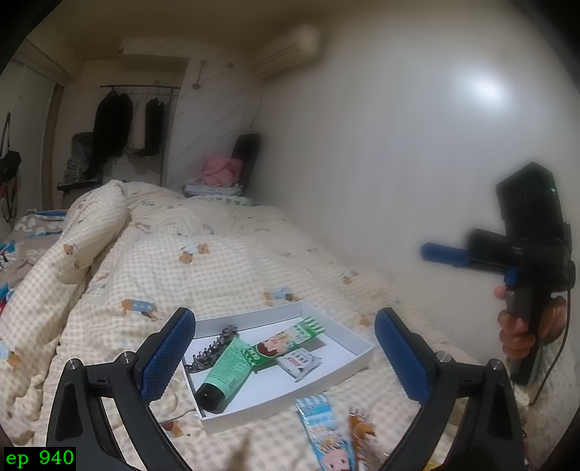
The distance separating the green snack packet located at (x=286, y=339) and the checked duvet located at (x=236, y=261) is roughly 24 cm.
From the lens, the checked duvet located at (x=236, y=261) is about 51 cm away.
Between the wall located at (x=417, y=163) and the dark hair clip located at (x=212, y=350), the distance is 81 cm.
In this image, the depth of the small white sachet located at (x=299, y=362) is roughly 29 cm.
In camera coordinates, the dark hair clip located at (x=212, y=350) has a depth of 30 cm.
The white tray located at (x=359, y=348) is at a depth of 32 cm.
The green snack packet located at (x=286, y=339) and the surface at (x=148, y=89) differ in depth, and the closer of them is the green snack packet located at (x=286, y=339).
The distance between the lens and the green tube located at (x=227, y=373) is 24 cm.
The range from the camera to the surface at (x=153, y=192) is 100 cm.
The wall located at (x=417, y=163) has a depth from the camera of 64 cm.
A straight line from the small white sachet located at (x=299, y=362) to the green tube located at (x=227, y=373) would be 10 cm long.
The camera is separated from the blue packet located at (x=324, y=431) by 17 cm.
